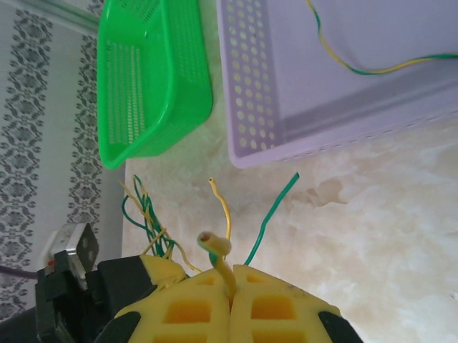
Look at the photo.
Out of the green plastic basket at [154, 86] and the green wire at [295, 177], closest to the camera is the green wire.
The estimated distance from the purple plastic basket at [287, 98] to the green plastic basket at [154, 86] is 353 millimeters.
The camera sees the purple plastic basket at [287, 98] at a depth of 330 millimeters.
